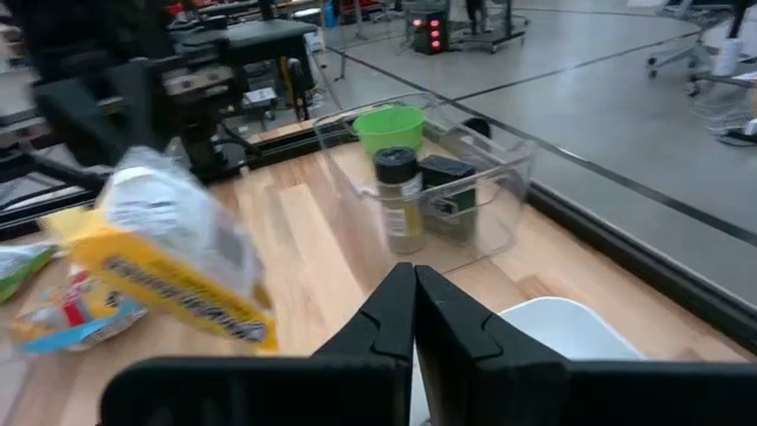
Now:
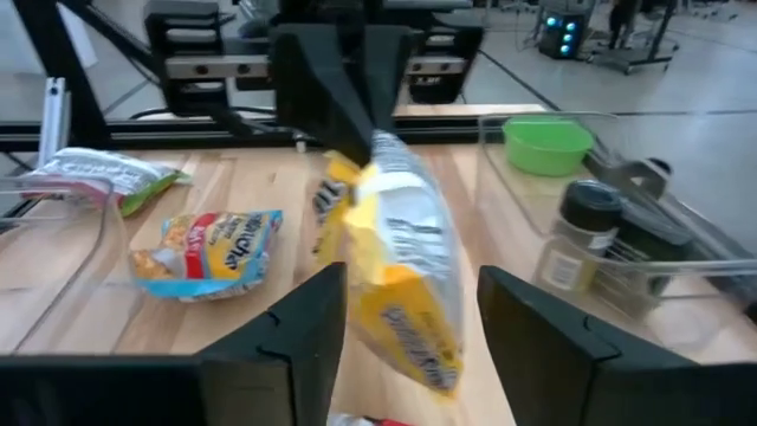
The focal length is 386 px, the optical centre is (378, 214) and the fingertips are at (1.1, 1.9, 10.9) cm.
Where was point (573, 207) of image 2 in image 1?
[381, 170]
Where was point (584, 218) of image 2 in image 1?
[391, 175]
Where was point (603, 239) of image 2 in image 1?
[410, 187]
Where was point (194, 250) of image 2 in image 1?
[71, 301]
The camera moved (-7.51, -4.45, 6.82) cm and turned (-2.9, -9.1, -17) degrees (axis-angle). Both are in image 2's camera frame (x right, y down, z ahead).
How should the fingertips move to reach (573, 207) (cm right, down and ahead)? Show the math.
Same point in image 1: (381, 170)
Lens distortion: small
Without the rotation = (381, 170) rotated by (2.9, 9.1, 17) degrees = (458, 161)
Shift in x = 458 − 573 = -115 px
Pixels from centre = 458 − 378 = 80 px
Depth = (focal length × move right − pixels from centre × move ahead) ÷ shift = (386 × (-7.51) − 80 × 6.82) ÷ (-115) = (-2898.86 − 545.6) ÷ (-115) = -3444.46 ÷ (-115) = 30.0 cm
Right of the camera = (x − centre x) × depth ÷ focal length = (573 − 378) × 30.0 ÷ 386 = 15.2 cm
Down from the camera = (y − centre y) × depth ÷ focal length = (207 − 214) × 30.0 ÷ 386 = -0.5 cm
From the fingertips = (right, down, depth) − fingertips = (15.2, -0.5, 30.0) − (1.1, 1.9, 10.9) = (14.1, -2.4, 19.1) cm
Would the fingertips close on that exact spot? no
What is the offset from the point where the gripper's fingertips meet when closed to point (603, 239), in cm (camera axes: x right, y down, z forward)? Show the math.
Same point in image 1: (410, 187)
Lens distortion: small
Without the rotation = (410, 187) rotated by (2.9, 9.1, 17) degrees = (482, 187)
Shift in x = 482 − 603 = -121 px
Pixels from centre = 482 − 378 = 104 px
Depth = (focal length × move right − pixels from centre × move ahead) ÷ shift = (386 × (-7.51) − 104 × 6.82) ÷ (-121) = (-2898.86 − 709.28) ÷ (-121) = -3608.14 ÷ (-121) = 29.8 cm
Right of the camera = (x − centre x) × depth ÷ focal length = (603 − 378) × 29.8 ÷ 386 = 17.4 cm
Down from the camera = (y − centre y) × depth ÷ focal length = (239 − 214) × 29.8 ÷ 386 = 1.9 cm
From the fingertips = (right, down, depth) − fingertips = (17.4, 1.9, 29.8) − (1.1, 1.9, 10.9) = (16.3, 0.0, 18.9) cm
Would the fingertips close on that exact spot? no
